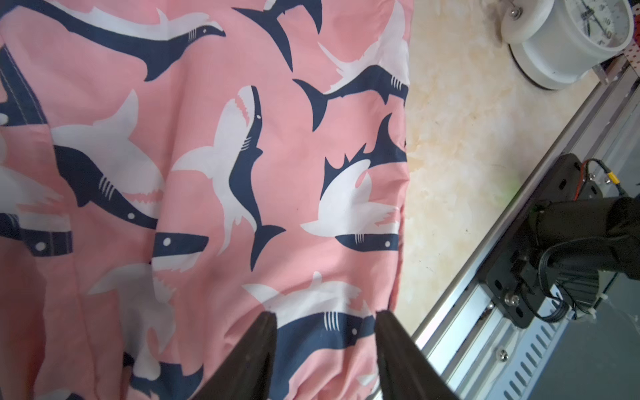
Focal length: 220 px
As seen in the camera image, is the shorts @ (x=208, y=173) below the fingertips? no
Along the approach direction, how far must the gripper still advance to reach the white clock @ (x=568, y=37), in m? 0.225
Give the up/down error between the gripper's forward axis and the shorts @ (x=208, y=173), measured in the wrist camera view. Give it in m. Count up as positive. 0.026
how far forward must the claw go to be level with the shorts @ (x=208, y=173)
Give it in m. 0.099
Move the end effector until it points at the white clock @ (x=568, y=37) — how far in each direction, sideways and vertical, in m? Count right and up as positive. [0.265, 0.124]
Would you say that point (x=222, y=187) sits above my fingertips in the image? yes
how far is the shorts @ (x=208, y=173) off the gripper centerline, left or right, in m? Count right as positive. -0.087
